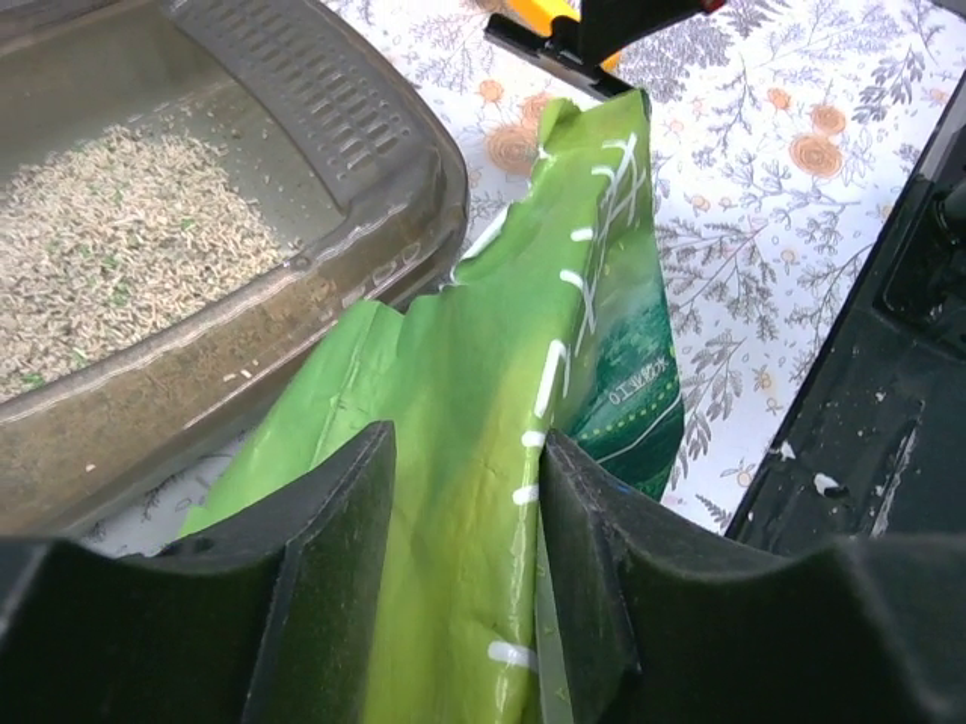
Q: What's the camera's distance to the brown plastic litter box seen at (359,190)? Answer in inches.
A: approx. 11.1 in
